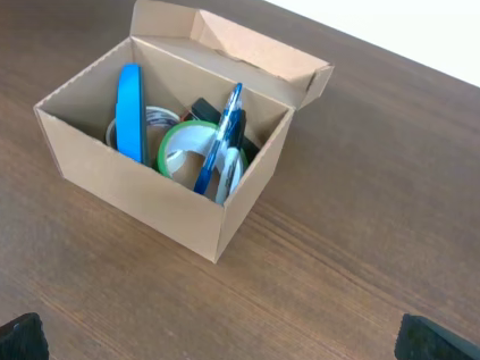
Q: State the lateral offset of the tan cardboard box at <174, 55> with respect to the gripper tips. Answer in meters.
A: 0.054m left
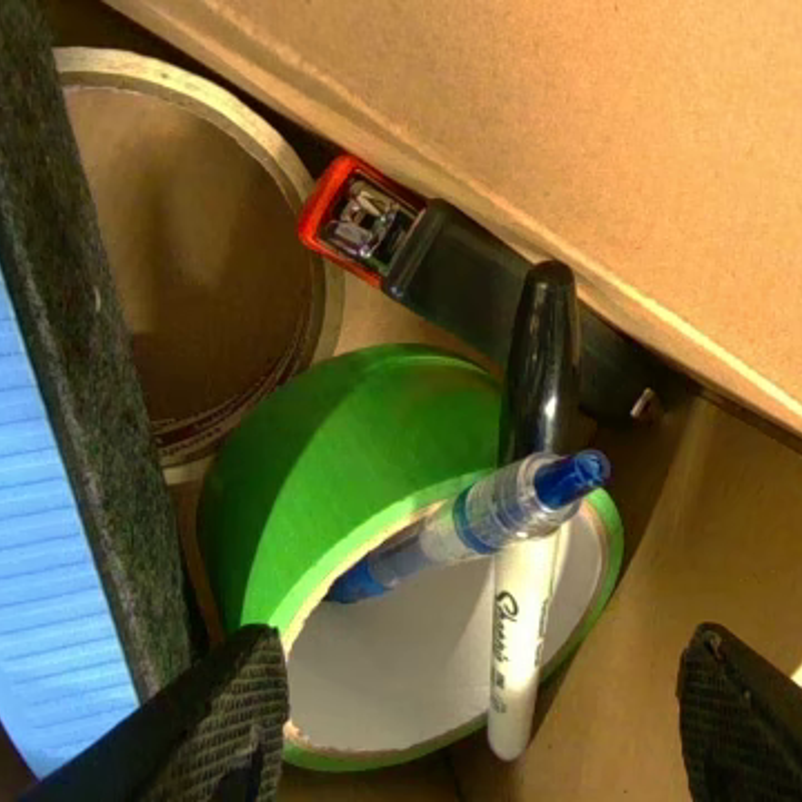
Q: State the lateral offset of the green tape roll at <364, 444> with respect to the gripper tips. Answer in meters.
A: 0.024m left
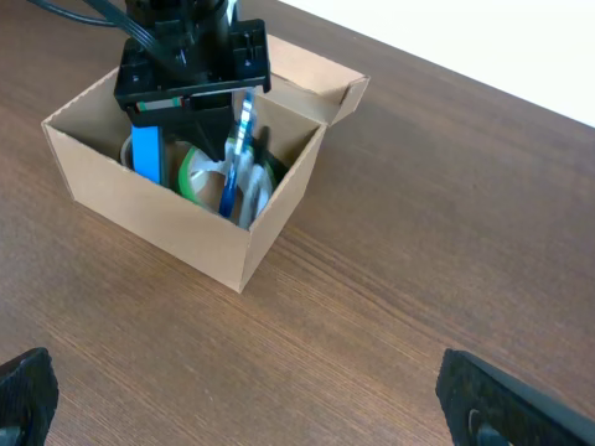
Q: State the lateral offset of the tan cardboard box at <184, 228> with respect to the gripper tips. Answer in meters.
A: 0.055m left
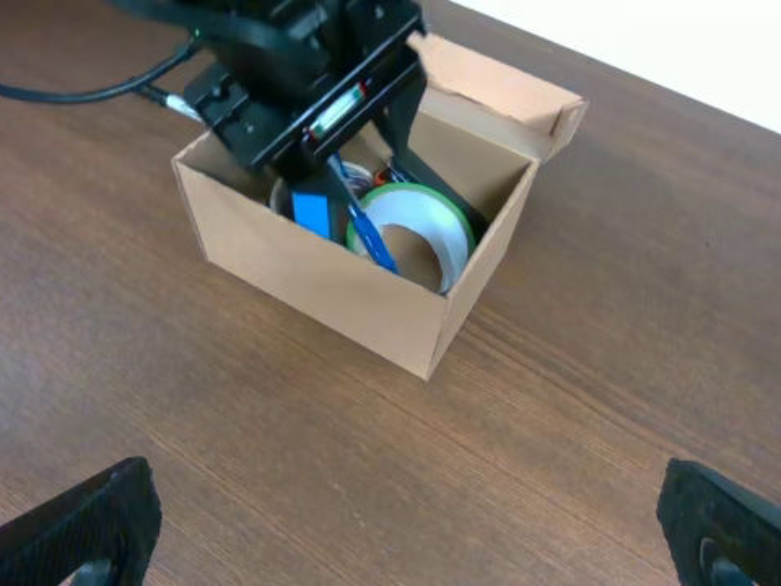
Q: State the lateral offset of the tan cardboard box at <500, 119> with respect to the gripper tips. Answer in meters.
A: 0.073m right
